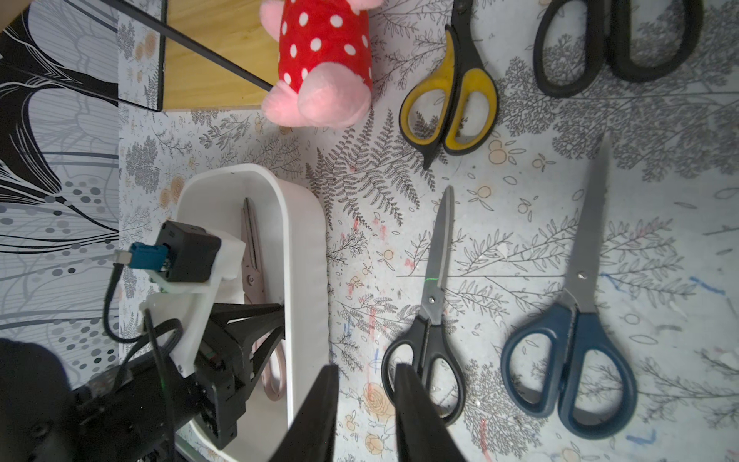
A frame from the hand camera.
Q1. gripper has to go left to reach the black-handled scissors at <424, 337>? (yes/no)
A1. no

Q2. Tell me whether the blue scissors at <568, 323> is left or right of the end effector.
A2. right

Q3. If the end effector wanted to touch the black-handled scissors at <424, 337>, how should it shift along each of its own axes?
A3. right by 45 millimetres, down by 74 millimetres and forward by 85 millimetres

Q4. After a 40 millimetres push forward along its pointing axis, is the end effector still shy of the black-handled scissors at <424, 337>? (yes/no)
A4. yes

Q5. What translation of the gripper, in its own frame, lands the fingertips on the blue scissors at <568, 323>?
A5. right by 124 millimetres, down by 31 millimetres and forward by 57 millimetres

